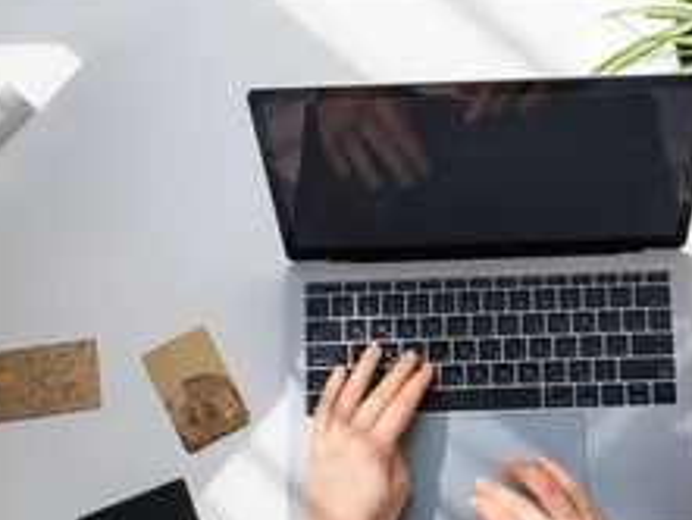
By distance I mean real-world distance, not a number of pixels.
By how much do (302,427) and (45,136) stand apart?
15.9 inches

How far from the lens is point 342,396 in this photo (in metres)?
1.07

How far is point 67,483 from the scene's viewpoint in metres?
1.10

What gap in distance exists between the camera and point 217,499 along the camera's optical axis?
1.08 meters

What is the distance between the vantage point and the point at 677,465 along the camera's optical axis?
103cm

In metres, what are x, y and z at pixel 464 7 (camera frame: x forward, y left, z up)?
(1.25, -0.12, 0.26)

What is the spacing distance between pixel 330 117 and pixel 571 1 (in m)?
0.42

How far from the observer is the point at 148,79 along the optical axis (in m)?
1.26

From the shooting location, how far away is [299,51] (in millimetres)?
1257

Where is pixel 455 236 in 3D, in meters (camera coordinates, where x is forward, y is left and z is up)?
(1.09, -0.10, 0.02)

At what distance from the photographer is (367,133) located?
0.96m

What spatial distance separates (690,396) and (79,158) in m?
0.63

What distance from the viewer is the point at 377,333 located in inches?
43.4

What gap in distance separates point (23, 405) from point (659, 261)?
23.2 inches

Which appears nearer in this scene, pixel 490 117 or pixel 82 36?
pixel 490 117

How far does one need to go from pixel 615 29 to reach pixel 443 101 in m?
0.38

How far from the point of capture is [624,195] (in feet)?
3.37

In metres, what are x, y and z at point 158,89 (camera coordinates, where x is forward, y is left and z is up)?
(1.26, 0.19, 0.17)

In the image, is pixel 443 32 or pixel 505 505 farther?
pixel 443 32

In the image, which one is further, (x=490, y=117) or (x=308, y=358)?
(x=308, y=358)

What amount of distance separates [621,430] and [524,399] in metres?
0.09
